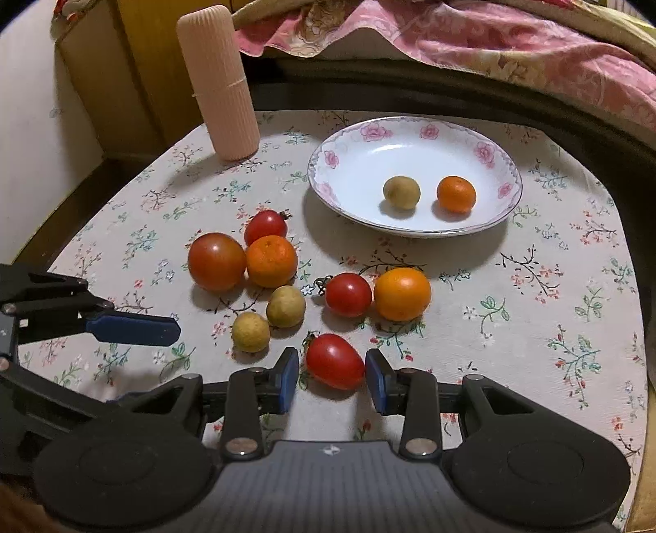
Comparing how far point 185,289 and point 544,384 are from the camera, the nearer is point 544,384.
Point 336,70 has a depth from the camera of 317 millimetres.
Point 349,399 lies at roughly 161 millimetres from the camera.
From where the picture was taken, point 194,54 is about 214 millimetres away.
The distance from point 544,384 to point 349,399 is 119 millimetres.
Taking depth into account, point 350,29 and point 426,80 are 105 millimetres apart.
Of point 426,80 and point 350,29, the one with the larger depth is point 426,80.
